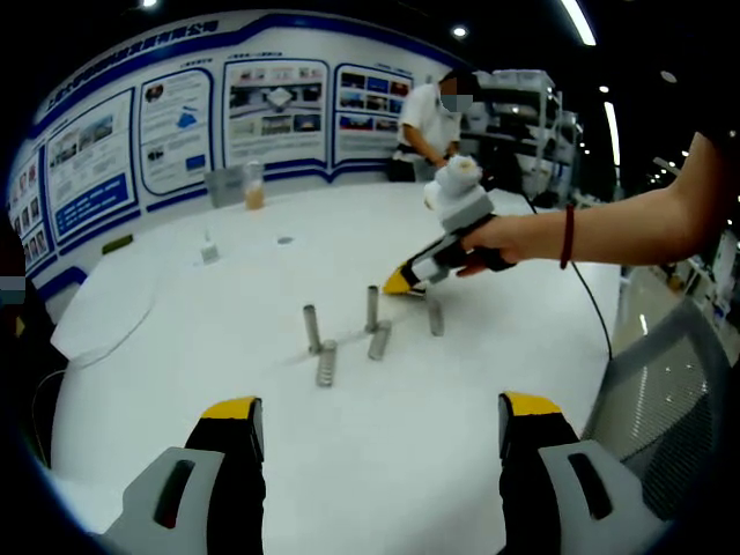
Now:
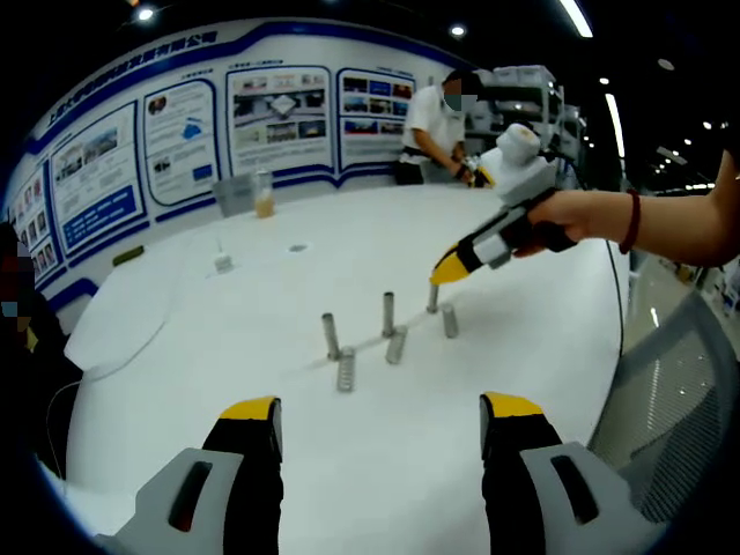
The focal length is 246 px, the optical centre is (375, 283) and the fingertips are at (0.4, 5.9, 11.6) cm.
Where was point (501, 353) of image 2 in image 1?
[487, 353]
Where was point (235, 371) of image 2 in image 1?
[216, 364]
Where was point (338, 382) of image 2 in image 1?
[318, 376]
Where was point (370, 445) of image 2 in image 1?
[351, 444]
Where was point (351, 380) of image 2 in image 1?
[332, 375]
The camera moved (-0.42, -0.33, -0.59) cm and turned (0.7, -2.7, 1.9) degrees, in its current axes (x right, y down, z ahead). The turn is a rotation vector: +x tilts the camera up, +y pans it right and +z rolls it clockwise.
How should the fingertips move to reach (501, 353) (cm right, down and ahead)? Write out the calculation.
In image 1: (487, 353)
Lens distortion: too large to triangulate
Depth ~ 25.4 cm
Right of the camera ~ 14.8 cm
Down from the camera ~ 8.2 cm
From the fingertips = (right, down, depth) - fingertips = (14.8, 8.2, 25.4) - (0.4, 5.9, 11.6) = (14.4, 2.3, 13.8) cm
Between the fingers? no
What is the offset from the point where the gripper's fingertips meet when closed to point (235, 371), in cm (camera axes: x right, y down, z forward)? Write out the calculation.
In image 1: (216, 364)
Lens distortion: too large to triangulate
Depth ~ 23.6 cm
Right of the camera ~ -16.2 cm
Down from the camera ~ 10.2 cm
From the fingertips = (right, down, depth) - fingertips = (-16.2, 10.2, 23.6) - (0.4, 5.9, 11.6) = (-16.6, 4.3, 12.0) cm
Between the fingers? no
